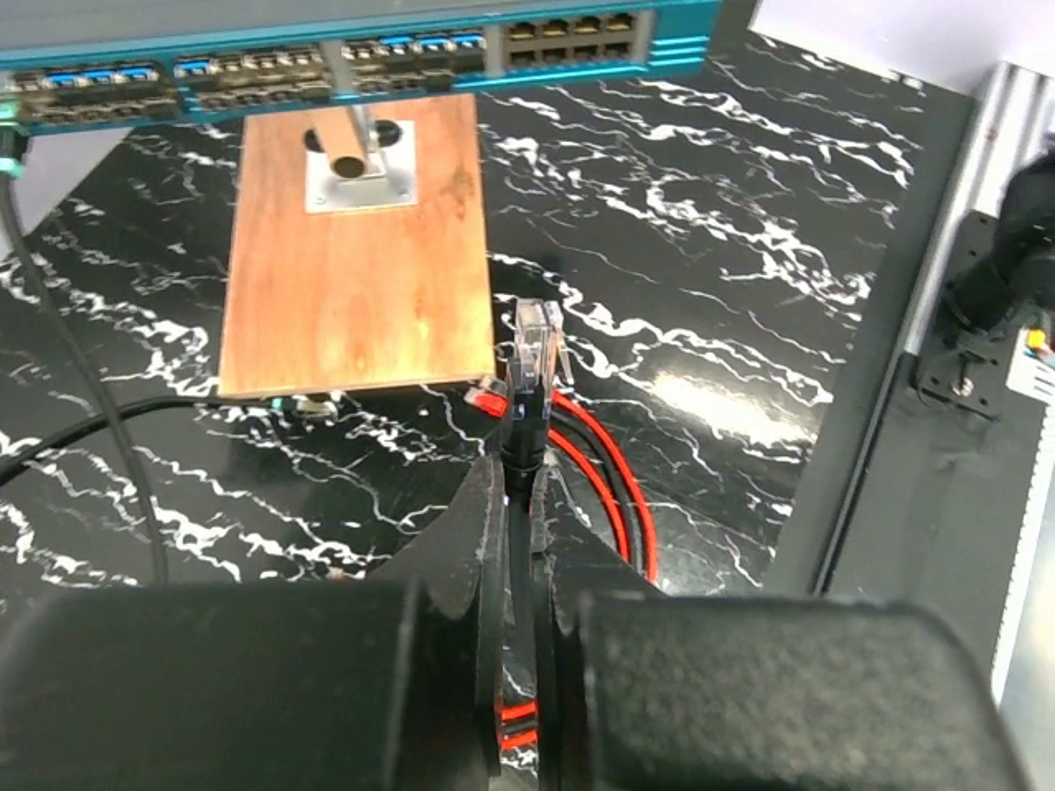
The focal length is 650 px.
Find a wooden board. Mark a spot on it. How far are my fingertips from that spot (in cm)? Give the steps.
Where the fingertips would meet: pixel (521, 485), depth ≈ 14.9 cm
Wooden board: pixel (353, 300), depth ≈ 54.2 cm
Forward = object depth - fingertip depth = 54.2 - 14.9 = 39.3 cm
Right of the fingertips ≈ -14.7 cm
Down from the fingertips ≈ -10.4 cm
Straight-line distance = √(forward² + right² + down²) = √(39.3² + (-14.7)² + (-10.4)²) = 43.2 cm
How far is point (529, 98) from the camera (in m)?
0.647
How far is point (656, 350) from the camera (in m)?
0.540
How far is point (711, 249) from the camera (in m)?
0.579
